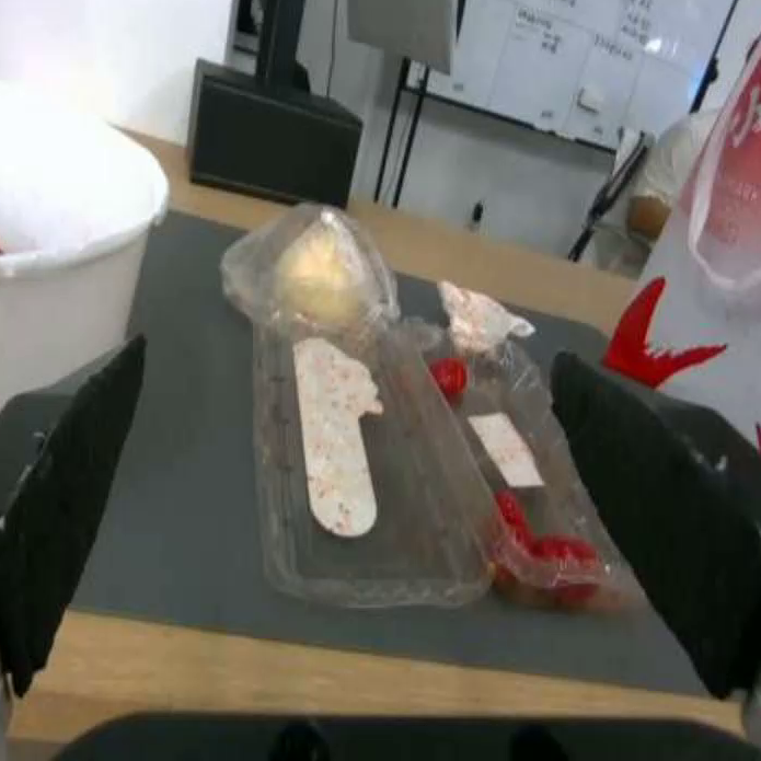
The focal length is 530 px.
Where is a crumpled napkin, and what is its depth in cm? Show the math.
Pixel: (475, 315)
Edges: (470, 353), (489, 297)
Apparent span = √((489 - 470)² + (353 - 297)²) = 59 px
Physical span ≈ 4.8 cm
Distance = focal length × physical span / apparent span = 530 × 4.8 / 59 = 43.1 cm
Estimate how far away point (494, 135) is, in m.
3.05
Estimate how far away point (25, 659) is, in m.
0.08
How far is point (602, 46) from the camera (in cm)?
278.4
